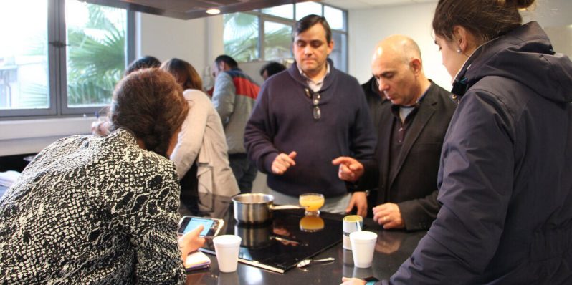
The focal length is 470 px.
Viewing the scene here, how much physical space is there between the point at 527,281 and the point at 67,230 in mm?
969

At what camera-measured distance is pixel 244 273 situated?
4.22 ft

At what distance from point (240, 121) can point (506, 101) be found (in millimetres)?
3085

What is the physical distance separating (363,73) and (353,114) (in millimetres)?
7126

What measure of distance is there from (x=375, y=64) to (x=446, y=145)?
938mm

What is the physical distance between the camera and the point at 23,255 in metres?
0.99

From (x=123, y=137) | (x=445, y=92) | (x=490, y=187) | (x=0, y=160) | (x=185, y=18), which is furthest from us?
(x=0, y=160)

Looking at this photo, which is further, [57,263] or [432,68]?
[432,68]

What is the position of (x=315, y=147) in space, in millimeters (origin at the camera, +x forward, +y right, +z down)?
(2344, 147, 23)

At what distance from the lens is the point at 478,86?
0.97m

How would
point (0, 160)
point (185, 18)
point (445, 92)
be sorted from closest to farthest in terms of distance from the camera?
point (445, 92) → point (185, 18) → point (0, 160)

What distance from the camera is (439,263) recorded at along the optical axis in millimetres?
930

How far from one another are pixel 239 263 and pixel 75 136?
0.62m

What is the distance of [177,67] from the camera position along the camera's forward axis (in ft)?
8.60

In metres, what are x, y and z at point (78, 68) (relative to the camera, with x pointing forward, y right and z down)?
(3.78, -1.65, -0.59)

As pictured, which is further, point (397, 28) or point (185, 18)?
point (397, 28)

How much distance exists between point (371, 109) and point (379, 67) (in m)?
1.31

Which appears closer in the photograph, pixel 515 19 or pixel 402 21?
pixel 515 19

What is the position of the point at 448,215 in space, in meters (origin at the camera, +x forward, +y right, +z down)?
(0.93, 0.32, 0.14)

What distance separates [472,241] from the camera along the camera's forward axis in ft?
2.98

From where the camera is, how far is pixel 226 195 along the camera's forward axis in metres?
2.74

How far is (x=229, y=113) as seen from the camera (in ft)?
12.7

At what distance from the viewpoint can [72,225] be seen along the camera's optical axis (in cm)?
101
